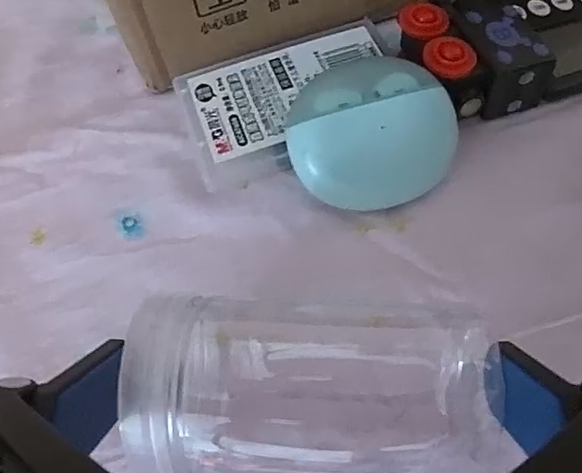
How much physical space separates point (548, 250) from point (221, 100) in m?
0.13

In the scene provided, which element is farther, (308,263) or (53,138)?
(53,138)

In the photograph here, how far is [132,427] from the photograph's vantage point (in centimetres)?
12.6

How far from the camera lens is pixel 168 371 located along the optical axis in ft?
0.42

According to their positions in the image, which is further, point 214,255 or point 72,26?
point 72,26

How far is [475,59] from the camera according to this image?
0.20m

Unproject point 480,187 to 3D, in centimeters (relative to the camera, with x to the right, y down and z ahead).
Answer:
(6.7, -1.7, 20.5)

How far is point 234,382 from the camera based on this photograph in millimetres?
130

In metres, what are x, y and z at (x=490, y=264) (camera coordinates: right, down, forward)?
(0.065, 0.010, 0.190)

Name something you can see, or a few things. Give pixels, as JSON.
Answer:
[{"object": "clear plastic jar", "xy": [312, 407]}, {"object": "labelled flat clear case", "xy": [263, 101]}]

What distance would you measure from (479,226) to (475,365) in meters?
0.08

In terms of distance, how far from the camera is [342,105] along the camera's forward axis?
0.617 ft

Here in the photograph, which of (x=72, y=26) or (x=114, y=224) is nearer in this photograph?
(x=114, y=224)

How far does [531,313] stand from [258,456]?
0.10 m

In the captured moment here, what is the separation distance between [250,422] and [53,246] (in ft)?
0.38

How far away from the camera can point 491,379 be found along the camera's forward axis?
0.410 ft

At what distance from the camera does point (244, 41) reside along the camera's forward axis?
229mm

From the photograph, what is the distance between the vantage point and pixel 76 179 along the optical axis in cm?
22.0
